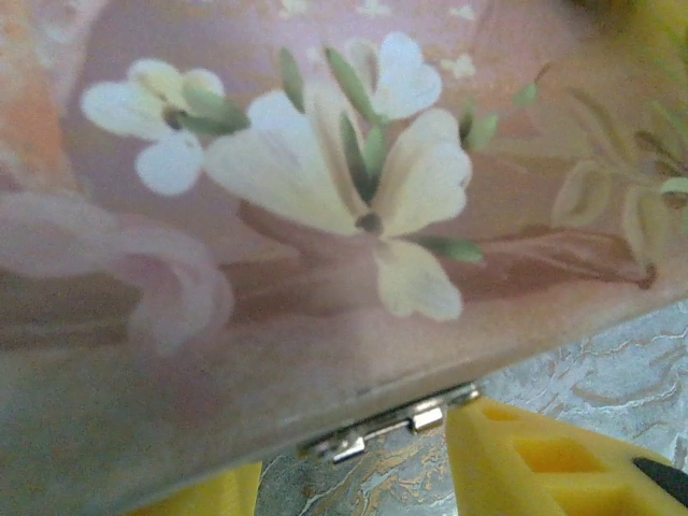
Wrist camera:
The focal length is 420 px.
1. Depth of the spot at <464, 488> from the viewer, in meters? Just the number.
0.080
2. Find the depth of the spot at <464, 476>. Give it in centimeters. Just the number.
8.0
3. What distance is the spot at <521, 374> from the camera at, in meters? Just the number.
0.139
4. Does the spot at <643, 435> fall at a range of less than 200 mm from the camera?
yes
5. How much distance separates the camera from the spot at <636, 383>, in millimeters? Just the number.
154
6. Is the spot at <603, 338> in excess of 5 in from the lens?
yes
